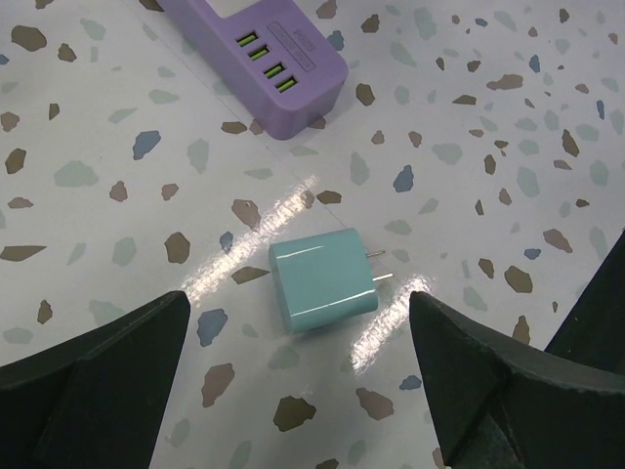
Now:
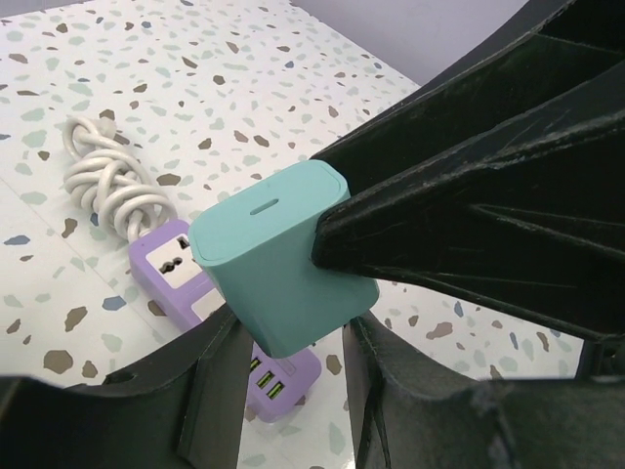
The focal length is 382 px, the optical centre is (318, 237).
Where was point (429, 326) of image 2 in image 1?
[492, 76]
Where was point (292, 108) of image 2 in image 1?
out of view
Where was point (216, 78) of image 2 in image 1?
out of view
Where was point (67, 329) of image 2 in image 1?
[39, 7]
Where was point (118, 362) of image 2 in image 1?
[102, 51]
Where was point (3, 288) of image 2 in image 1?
out of view
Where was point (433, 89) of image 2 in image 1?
moved
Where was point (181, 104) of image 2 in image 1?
out of view
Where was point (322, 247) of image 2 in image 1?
moved
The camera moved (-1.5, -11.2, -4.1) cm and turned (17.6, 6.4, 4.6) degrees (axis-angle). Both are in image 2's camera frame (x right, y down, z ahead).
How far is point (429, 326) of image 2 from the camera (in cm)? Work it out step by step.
In image 1: (492, 76)
Lens distortion: small
Corrected for the turn = (492, 76) rotated by (-17.6, -6.4, -4.6) degrees = (424, 195)
Shift in y = 195 - 326 = -131 px
Pixels from centre = 195 - 237 = -42 px
Depth = (focal length × move down - pixels from centre × move ahead) / shift = (382 × (-11.2) - (-42) × (-4.1)) / (-131) = (-4278.4 - 172.2) / (-131) = -4450.6 / (-131) = 34.0 cm
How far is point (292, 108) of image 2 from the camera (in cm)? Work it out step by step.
In image 1: out of view, so can't triangulate
Estimated depth ≈ 46.5 cm
